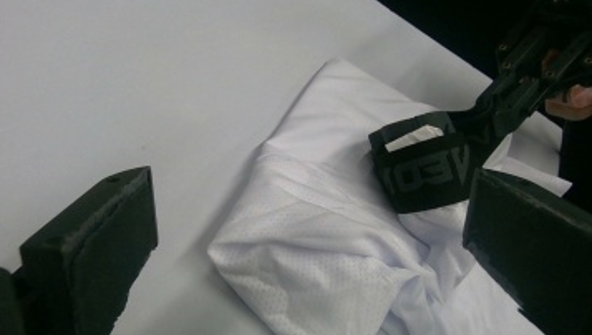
depth at the white cloth at pixel (317, 242) (inches): 6.3
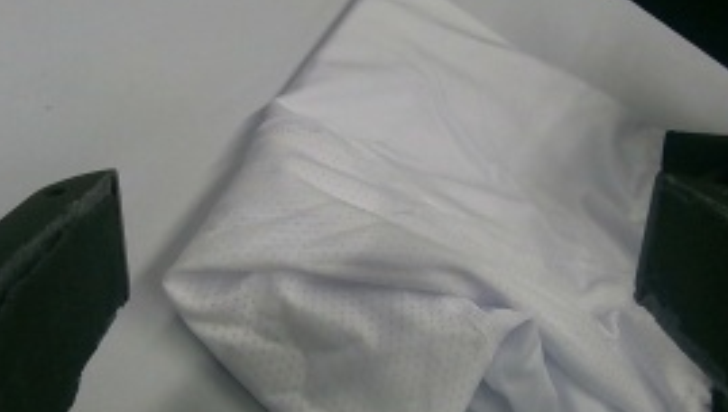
depth at the perforated fabric at pixel (339, 310) (inches): 5.9
